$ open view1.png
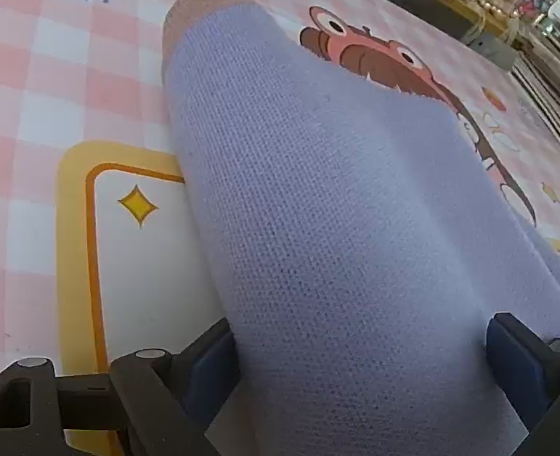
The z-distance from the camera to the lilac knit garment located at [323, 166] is 140mm.
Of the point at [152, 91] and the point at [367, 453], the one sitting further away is the point at [152, 91].
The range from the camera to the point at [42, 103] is 191mm.
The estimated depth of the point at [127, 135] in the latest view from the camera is 207mm.
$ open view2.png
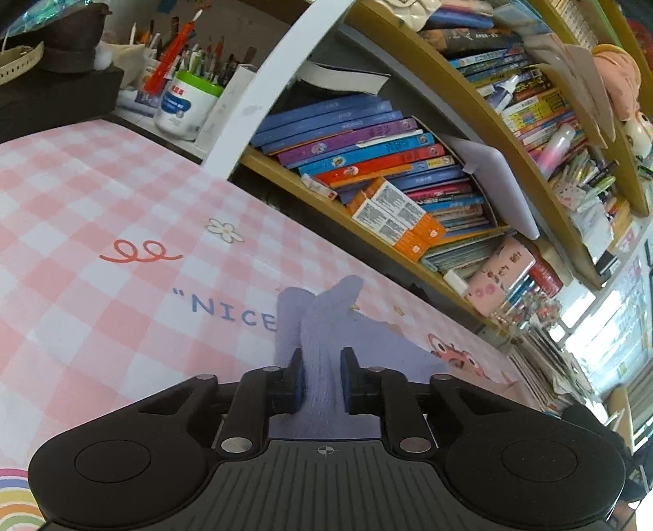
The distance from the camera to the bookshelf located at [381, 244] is 478mm.
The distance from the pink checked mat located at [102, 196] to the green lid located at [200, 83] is 279mm.
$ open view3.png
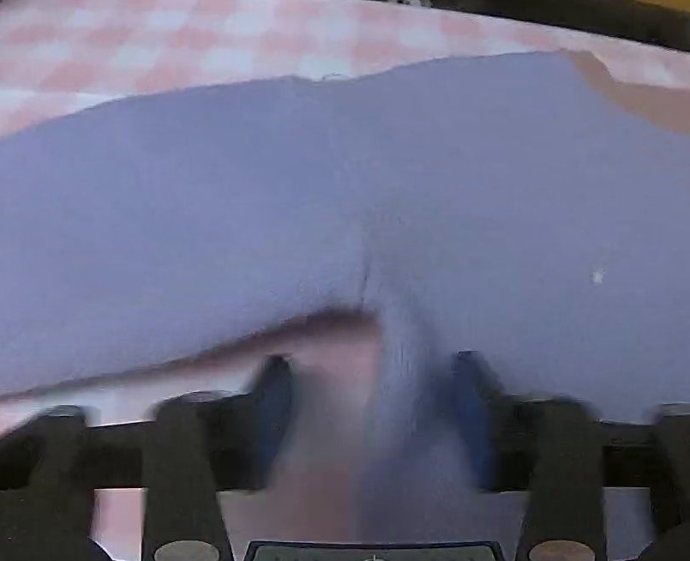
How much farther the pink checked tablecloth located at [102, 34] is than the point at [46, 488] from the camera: 260mm.
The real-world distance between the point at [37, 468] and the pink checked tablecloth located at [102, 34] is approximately 321mm.
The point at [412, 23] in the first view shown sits 547mm from the camera.
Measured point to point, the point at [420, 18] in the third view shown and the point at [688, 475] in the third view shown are 362mm apart.
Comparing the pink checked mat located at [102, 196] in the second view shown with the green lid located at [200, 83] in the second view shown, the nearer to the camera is the pink checked mat.
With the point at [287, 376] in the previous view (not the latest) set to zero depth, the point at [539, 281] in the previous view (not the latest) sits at 565mm.
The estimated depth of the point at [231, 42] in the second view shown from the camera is 450mm.
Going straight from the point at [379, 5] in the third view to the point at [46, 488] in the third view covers 381mm.
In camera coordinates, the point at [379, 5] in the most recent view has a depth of 391mm.
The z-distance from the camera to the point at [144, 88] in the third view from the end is 231mm.
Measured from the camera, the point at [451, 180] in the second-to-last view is 500mm away.
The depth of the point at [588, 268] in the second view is 569mm.
